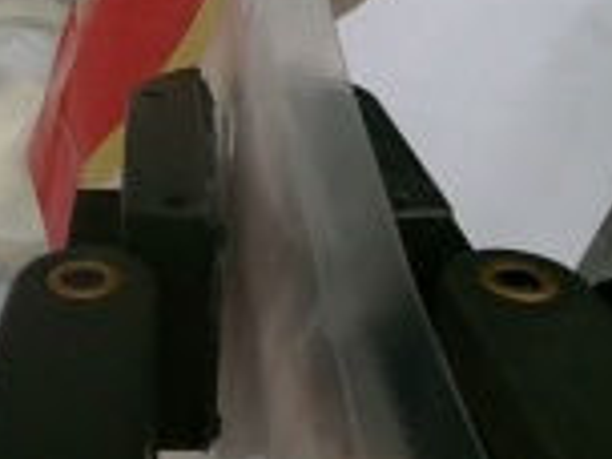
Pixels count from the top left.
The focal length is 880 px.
**Assess if the point at 509,344 is at a larger distance from the camera than the point at 597,18. True or false?**
false

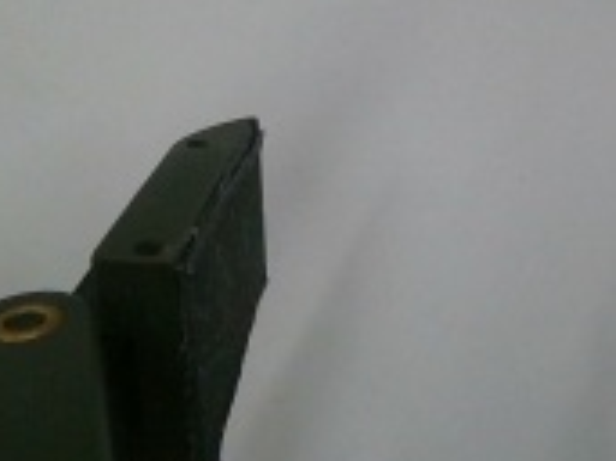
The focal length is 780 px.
**Assess if the point at 84,455 is at a larger distance from the camera than the point at 394,243. True or false?**
false

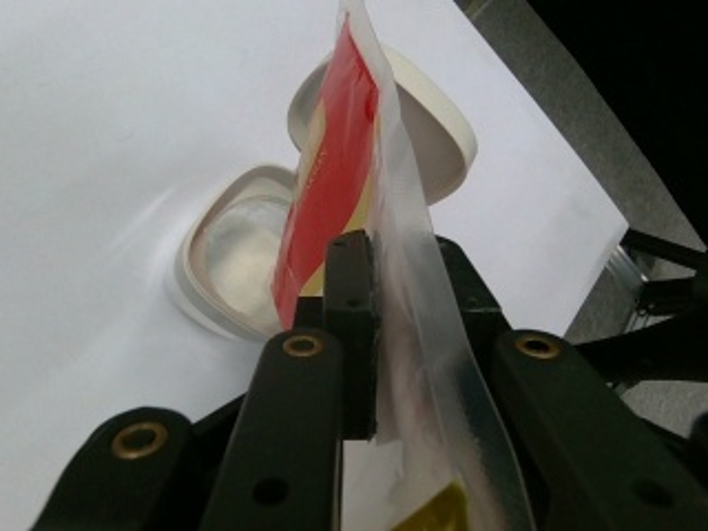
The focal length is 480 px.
**Assess if the point at 644,268 is at a larger distance from the camera than the point at 498,136. True or false?**
true

